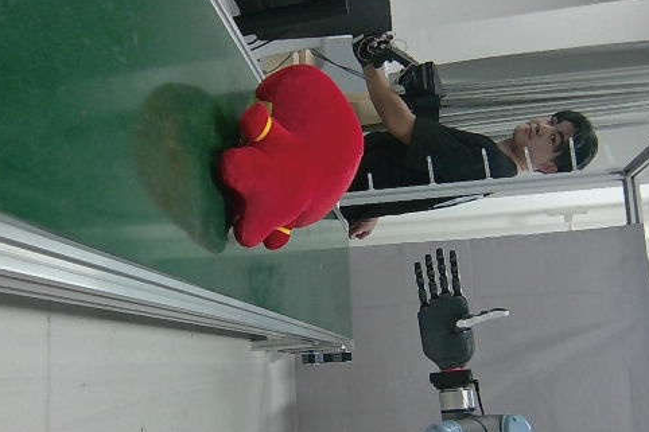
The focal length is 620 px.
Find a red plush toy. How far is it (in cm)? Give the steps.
Pixel: (292, 170)
Endpoints: (248, 246), (331, 79)
Span in pixels = sqrt((331 - 248)**2 + (246 - 79)**2) = 186 px
Actual span ~ 16.5 cm
Distance from the camera = focal length * actual span / span in pixels = 620 * 16.5 / 186 = 55.0 cm
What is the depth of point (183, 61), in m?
0.451
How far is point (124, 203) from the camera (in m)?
0.342
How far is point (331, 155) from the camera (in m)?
0.550
